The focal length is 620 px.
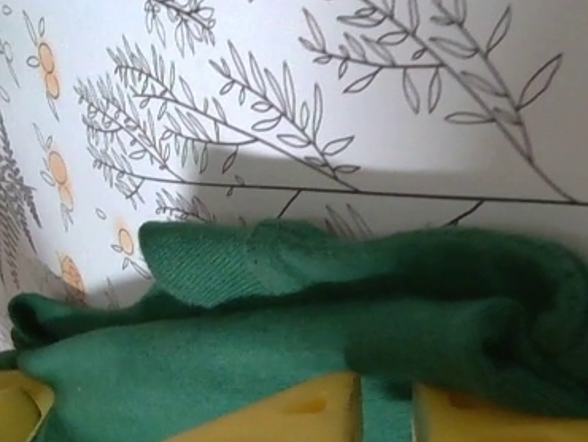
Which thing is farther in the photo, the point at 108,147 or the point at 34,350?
the point at 34,350

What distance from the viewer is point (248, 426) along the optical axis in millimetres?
77

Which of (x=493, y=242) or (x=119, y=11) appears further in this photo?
(x=119, y=11)

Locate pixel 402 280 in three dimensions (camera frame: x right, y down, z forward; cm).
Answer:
(1.7, 0.9, 9.8)

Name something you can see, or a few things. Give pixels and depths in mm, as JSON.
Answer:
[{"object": "green shirt", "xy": [394, 306], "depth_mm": 96}]

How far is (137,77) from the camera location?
5.89 inches

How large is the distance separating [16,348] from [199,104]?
0.168m

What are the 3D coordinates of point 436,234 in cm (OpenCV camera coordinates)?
(2.1, 0.2, 9.1)

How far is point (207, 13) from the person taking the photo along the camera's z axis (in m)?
0.120

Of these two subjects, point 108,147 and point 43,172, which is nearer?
point 108,147

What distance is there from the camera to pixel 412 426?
105 mm

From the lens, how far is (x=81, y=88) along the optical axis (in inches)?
6.94

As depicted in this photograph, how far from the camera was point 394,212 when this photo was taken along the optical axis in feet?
0.323

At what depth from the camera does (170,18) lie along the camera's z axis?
0.131m

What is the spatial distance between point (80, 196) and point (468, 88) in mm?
151

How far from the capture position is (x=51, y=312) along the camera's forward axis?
237mm

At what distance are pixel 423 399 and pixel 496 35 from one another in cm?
4.9

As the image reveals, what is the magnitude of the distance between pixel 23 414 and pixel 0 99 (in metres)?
0.110
